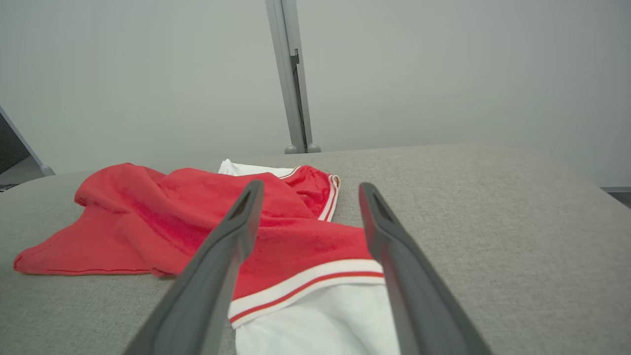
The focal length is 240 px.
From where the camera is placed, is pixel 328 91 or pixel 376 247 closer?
pixel 376 247

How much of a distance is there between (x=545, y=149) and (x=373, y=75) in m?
0.517

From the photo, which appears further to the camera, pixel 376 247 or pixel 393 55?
pixel 393 55

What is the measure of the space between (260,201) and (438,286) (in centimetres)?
6.7

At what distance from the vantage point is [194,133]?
73.4 cm

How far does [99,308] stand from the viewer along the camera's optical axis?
0.203 m

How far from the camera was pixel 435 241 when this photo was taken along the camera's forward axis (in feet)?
0.741

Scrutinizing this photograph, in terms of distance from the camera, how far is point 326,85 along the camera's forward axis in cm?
61.7

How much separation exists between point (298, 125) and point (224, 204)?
1.568ft

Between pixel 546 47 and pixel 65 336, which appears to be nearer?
pixel 65 336

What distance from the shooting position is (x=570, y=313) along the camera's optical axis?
16.2 cm

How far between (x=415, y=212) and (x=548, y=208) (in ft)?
0.475

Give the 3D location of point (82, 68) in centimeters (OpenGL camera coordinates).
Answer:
(-66.1, 30.1, -65.7)

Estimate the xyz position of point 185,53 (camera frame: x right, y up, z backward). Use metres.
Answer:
(-0.330, 0.310, -0.609)

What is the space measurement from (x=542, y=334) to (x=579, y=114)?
71.1 centimetres

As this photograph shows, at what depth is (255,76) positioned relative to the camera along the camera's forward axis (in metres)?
0.623

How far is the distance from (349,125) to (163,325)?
0.653 meters

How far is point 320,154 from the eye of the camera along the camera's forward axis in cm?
41.9

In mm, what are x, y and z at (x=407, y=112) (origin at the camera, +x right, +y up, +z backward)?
(246, 161, -629)

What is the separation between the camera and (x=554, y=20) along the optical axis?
0.479 m

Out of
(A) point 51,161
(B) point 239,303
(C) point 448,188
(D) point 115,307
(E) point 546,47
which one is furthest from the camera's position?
(A) point 51,161

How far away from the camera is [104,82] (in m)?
0.673

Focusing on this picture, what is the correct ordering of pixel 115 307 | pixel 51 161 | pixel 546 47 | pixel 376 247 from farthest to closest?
pixel 51 161 → pixel 546 47 → pixel 115 307 → pixel 376 247
